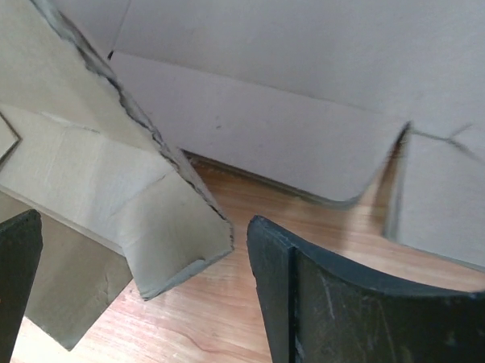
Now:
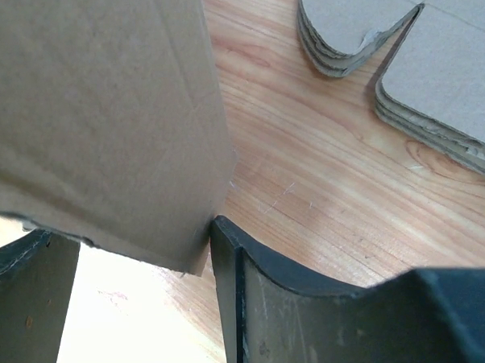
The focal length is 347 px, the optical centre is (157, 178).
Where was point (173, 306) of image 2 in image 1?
[28, 323]
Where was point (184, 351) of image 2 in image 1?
[43, 355]
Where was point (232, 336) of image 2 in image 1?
on the gripper
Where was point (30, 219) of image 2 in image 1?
moved
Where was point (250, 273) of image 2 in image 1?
on the gripper
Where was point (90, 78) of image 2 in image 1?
out of view
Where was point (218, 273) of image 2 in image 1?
on the gripper
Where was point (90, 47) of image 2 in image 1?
out of view
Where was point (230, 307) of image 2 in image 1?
on the gripper
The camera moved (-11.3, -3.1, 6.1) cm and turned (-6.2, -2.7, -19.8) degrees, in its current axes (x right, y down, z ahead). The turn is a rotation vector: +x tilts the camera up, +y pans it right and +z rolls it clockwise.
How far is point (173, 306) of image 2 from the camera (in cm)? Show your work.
Same point in image 1: (28, 323)
Lens distortion: small
With the camera's turn undone = (28, 323) rotated by (6.2, 2.7, 19.8) degrees = (17, 233)
Shift in x = 17 - 173 = -156 px
Pixels from centre = 17 - 157 = -140 px
Depth = (focal length × move right - pixels from centre × move ahead) / shift = (347 × (-11.3) - (-140) × 6.1) / (-156) = (-3921.1 - (-854)) / (-156) = -3067.1 / (-156) = 19.7 cm
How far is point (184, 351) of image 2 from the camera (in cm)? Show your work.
Same point in image 1: (43, 355)
Lens distortion: small
With the camera's turn undone = (43, 355) rotated by (6.2, 2.7, 19.8) degrees = (21, 266)
Shift in x = 21 - 184 = -163 px
Pixels from centre = 21 - 157 = -136 px
Depth = (focal length × move right - pixels from centre × move ahead) / shift = (347 × (-11.3) - (-136) × 6.1) / (-163) = (-3921.1 - (-829.6)) / (-163) = -3091.5 / (-163) = 19.0 cm
